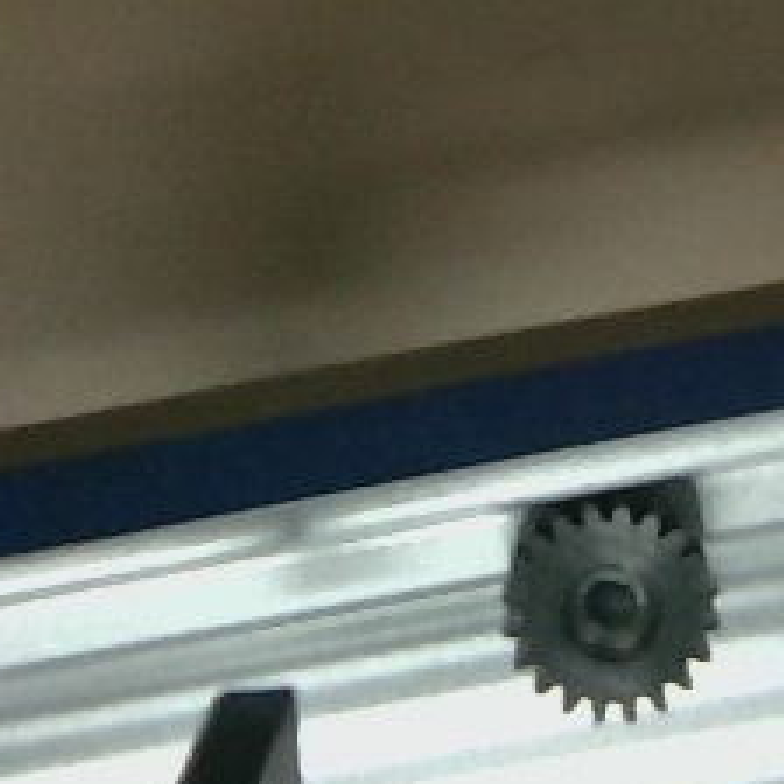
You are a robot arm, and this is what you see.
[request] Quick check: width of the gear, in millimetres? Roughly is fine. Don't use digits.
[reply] twenty millimetres
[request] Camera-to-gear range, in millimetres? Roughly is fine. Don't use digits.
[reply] one hundred sixty millimetres
